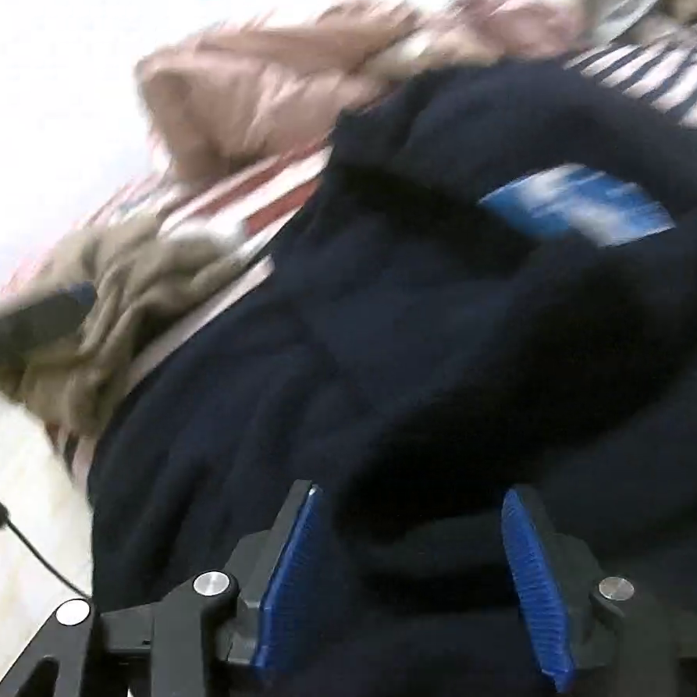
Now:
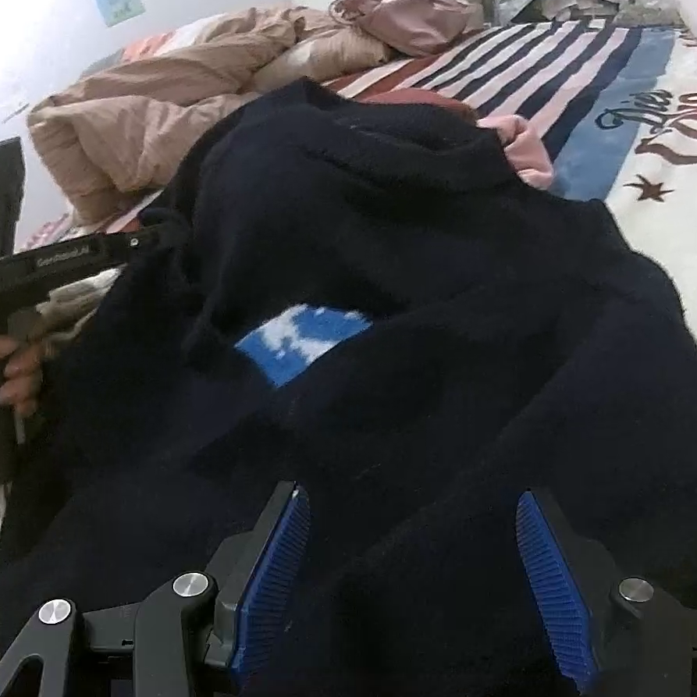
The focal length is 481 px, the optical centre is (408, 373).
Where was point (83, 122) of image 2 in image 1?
[194, 78]
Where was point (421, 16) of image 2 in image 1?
[538, 26]
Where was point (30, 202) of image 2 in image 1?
[104, 165]
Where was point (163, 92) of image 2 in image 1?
[277, 63]
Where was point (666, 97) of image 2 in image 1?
out of view
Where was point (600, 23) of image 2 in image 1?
out of view
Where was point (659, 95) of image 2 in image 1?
out of view
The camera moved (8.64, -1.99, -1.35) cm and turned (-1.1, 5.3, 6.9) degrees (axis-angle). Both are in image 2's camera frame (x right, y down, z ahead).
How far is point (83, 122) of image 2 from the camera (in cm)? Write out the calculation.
Match in image 1: (194, 78)
Lens distortion: too large to triangulate
Depth: about 56.8 cm
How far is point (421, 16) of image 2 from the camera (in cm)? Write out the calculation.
Match in image 1: (538, 26)
Lens distortion: too large to triangulate
Depth: about 83.9 cm
